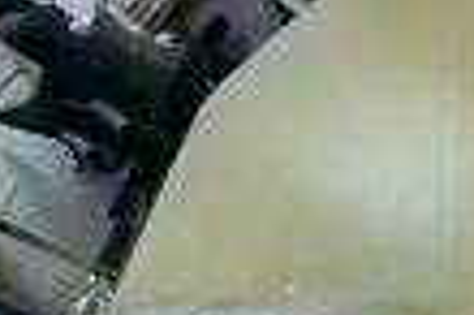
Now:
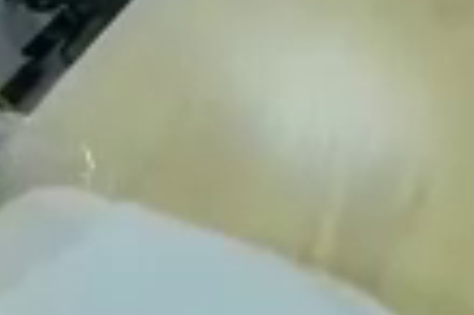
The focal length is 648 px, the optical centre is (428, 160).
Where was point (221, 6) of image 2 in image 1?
[290, 104]
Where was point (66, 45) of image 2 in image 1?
[146, 194]
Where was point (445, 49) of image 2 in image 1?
out of view
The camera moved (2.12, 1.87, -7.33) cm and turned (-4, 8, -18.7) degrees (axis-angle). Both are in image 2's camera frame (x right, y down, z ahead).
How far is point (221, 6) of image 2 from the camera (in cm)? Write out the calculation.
Match in image 1: (290, 104)
Lens distortion: too large to triangulate
Depth by eye ≈ 44.4 cm
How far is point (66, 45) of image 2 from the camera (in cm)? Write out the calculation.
Match in image 1: (146, 194)
Lens distortion: too large to triangulate
Depth by eye ≈ 320.8 cm
